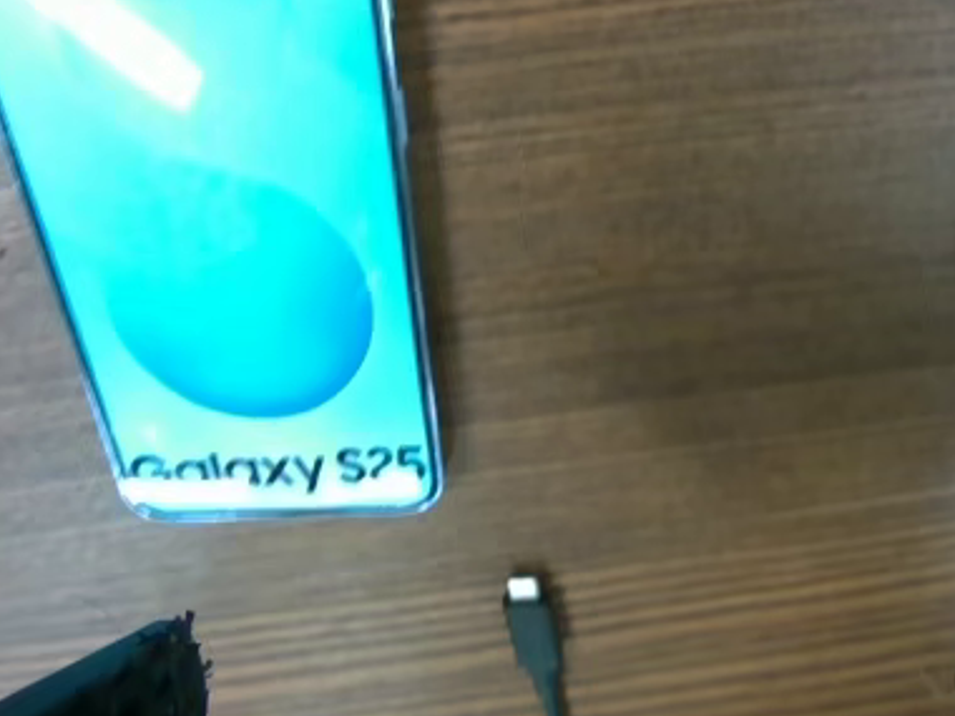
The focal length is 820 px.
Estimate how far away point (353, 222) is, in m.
0.151
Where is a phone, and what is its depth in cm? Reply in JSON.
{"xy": [187, 59], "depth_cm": 13.7}
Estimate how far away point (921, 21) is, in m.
0.151
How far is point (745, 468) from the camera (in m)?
0.195
